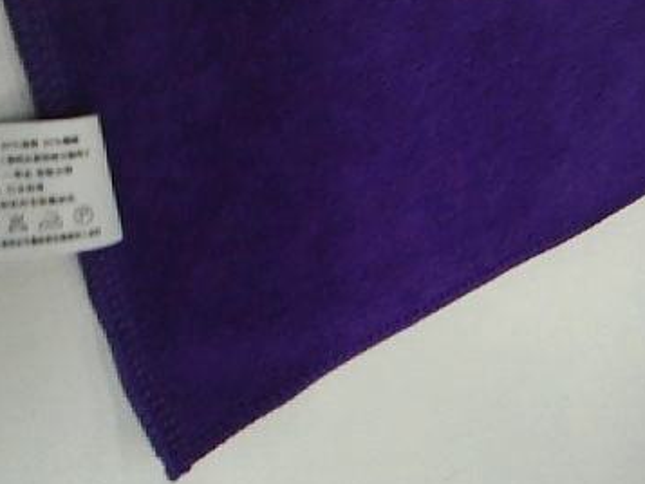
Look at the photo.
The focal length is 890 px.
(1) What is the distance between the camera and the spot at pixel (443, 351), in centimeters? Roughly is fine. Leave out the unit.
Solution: 25
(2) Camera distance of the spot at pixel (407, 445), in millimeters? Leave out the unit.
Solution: 245
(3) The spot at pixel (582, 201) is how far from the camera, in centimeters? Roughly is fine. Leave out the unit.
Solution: 27
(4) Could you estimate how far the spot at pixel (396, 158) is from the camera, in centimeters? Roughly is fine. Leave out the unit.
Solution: 22
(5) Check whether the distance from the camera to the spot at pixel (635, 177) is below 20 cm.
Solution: No.
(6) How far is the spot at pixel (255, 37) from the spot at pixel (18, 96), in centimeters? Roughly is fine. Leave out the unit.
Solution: 5
